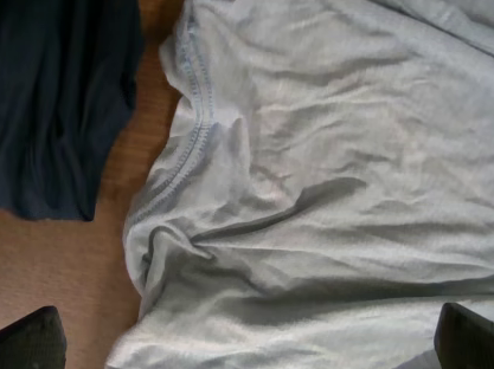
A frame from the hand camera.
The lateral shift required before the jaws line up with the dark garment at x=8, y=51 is 11.0 centimetres left.
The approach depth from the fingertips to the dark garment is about 11.2 centimetres.
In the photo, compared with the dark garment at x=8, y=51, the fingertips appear lower.
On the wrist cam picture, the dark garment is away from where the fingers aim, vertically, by 5.3 centimetres up.
